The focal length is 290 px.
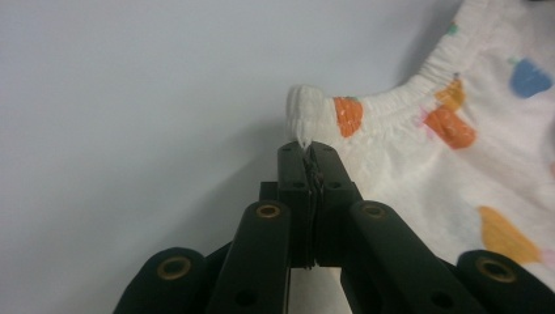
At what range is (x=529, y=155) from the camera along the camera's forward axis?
0.137 m

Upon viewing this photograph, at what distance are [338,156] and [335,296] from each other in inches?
1.87

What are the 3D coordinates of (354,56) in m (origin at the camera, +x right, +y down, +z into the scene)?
(0.046, -0.060, 0.169)

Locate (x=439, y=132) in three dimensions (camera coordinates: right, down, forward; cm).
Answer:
(7.7, -1.2, 13.4)

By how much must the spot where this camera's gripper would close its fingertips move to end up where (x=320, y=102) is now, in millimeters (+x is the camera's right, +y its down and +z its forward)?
(9, -31, 10)

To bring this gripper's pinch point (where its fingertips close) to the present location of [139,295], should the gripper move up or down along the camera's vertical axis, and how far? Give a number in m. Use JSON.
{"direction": "down", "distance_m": 0.018}

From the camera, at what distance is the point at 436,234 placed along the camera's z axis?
4.44 inches

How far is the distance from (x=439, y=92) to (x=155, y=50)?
15.5 centimetres

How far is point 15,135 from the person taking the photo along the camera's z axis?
0.133 m

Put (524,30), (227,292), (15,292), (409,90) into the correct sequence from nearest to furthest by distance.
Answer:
(227,292) → (15,292) → (409,90) → (524,30)

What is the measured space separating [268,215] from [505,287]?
1.97 inches

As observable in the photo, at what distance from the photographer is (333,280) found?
9.8 centimetres

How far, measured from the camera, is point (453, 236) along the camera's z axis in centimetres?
11.2

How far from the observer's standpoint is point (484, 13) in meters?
0.162

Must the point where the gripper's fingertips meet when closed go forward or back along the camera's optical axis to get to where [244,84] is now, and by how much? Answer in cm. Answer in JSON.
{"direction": "forward", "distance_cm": 4.1}

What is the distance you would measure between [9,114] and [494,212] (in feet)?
0.745

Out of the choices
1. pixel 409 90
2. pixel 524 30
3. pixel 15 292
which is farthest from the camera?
pixel 524 30

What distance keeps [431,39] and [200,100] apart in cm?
14.9

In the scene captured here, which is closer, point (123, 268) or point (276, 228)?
point (276, 228)

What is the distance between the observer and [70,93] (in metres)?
0.144

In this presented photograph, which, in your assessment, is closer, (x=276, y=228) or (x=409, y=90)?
(x=276, y=228)

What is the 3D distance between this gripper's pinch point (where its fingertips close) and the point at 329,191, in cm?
3.5

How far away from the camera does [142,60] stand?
0.156 metres

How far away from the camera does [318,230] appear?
81 mm

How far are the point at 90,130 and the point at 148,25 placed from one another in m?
0.073

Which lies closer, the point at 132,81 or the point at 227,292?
the point at 227,292

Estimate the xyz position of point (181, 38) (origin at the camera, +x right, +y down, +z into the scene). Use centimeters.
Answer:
(-5.6, -6.9, 16.5)
